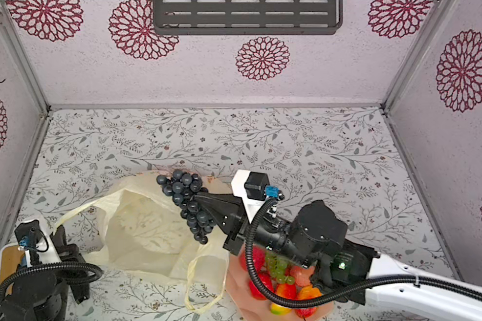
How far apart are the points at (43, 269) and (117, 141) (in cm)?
65.5
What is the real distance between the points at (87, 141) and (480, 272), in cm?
111.6
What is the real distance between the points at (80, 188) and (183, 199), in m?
0.538
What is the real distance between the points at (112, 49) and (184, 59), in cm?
21.9
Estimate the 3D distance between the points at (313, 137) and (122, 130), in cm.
60.8
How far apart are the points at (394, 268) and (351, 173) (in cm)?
58.9
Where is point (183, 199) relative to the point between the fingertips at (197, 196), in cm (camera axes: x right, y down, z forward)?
-2.4, 0.3, -1.5
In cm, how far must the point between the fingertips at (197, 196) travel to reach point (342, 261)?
24.2
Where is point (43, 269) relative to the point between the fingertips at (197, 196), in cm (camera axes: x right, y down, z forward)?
-21.8, 9.0, -9.5
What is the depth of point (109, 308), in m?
0.834
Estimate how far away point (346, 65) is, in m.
1.171
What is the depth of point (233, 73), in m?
1.195
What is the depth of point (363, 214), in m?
0.988
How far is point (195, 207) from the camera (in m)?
0.596
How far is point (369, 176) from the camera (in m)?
1.064
